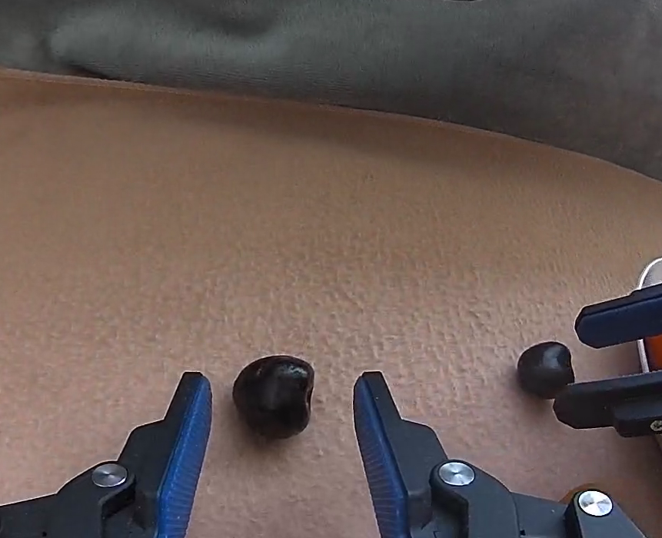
How far apart, point to point, are the spot at x=80, y=26 and the spot at x=583, y=296 (mm)?
293 mm
I'd like the distance from the camera to the spot at x=80, y=26. Give it in mm.
189 mm
I'm trying to figure out if the spot at x=211, y=357 or the spot at x=372, y=61 is closer to the camera. Which?
the spot at x=211, y=357
Find the distance between the spot at x=583, y=296 and the camera. Give it in mm.
226 mm
What's the as-the-crow-flies distance from the spot at x=211, y=357 to the spot at x=227, y=429 (mm)?
25 mm
Would you say the spot at x=454, y=505 lies more than 60 mm from where the camera is?
yes
If you measured straight from the spot at x=372, y=61 to the spot at x=567, y=304 with a ruler, what would you get (mm)?
153 mm
Nearer to camera: the spot at x=567, y=304, or the spot at x=227, y=429?
the spot at x=227, y=429
